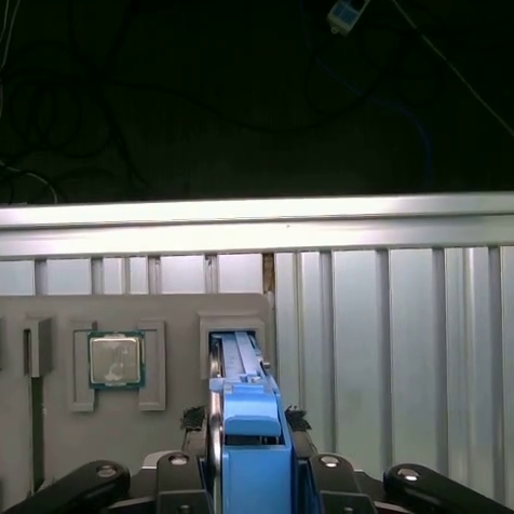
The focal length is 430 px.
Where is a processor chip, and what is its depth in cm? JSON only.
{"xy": [116, 352], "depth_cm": 27.6}
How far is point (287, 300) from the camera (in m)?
0.297
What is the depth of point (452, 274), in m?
0.297
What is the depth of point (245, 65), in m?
1.113
